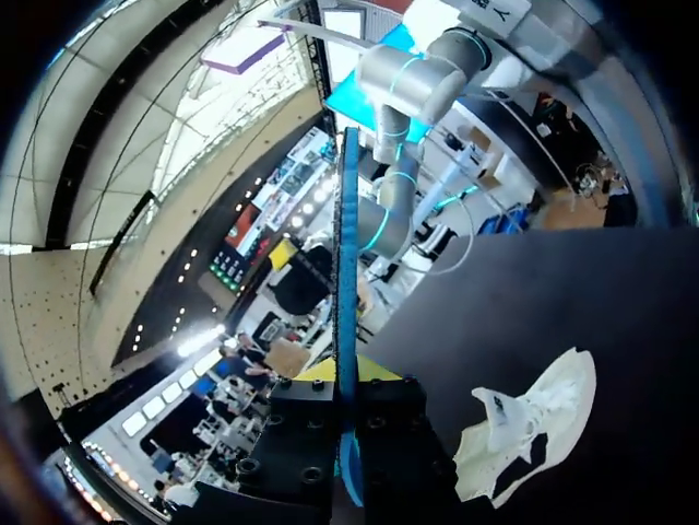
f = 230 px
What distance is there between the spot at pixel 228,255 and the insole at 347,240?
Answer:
23.6 feet
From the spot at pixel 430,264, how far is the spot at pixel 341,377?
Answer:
12.2 feet
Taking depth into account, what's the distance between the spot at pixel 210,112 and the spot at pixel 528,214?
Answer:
19.2 feet
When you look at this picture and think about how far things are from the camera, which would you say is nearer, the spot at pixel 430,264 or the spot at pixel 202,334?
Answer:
the spot at pixel 430,264
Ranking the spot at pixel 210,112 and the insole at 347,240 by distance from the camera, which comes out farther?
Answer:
the spot at pixel 210,112
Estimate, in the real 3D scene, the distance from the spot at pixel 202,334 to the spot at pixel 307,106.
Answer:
24.6 feet
